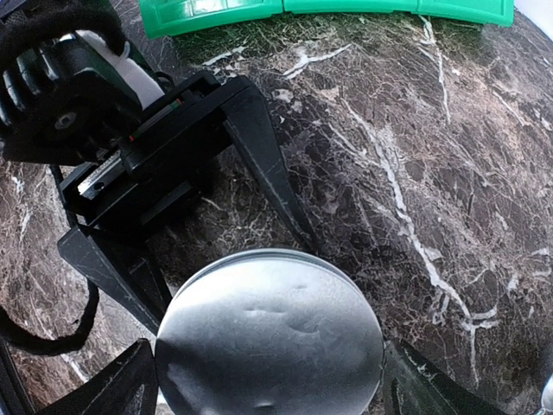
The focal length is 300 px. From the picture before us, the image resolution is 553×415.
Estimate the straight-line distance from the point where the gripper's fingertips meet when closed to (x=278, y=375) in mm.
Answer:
7

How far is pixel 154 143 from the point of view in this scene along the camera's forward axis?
121 millimetres

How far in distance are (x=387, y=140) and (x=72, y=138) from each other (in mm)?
191

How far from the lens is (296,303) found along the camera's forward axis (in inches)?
3.63

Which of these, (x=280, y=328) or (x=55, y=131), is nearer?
(x=55, y=131)

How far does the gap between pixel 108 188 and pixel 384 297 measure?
171 millimetres

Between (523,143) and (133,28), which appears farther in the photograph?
(133,28)

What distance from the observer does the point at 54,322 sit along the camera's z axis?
7.12 inches

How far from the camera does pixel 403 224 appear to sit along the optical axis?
18.0 cm

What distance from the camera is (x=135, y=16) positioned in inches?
10.52

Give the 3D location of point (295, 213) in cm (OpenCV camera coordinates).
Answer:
(1.2, 0.2, 12.5)

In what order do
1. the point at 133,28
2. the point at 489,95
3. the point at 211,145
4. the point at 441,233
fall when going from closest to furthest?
the point at 211,145 → the point at 441,233 → the point at 489,95 → the point at 133,28

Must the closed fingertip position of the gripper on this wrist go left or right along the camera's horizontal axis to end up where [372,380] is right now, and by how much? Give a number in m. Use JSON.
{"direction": "right", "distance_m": 0.037}

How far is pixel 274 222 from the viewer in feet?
0.618

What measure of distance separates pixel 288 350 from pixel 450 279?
0.137 m

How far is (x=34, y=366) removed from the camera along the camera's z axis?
171 mm

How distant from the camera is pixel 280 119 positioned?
209 millimetres

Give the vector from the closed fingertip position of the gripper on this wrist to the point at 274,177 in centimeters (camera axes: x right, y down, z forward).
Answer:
(0.2, -6.5, 3.0)

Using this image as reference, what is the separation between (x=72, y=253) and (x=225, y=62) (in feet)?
0.629

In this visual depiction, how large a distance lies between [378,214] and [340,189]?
0.030 m

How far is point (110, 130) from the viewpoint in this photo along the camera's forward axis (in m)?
0.090

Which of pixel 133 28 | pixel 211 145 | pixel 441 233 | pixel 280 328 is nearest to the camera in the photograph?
pixel 280 328

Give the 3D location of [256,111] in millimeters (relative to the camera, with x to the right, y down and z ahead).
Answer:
(-5, -41, 122)

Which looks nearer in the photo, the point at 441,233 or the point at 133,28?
the point at 441,233

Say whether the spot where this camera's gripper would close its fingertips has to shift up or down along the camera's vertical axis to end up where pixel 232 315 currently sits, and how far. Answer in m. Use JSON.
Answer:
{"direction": "up", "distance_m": 0.017}

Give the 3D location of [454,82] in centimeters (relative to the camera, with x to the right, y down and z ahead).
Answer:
(16.1, -10.9, 20.7)

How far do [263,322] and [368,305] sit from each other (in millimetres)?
36
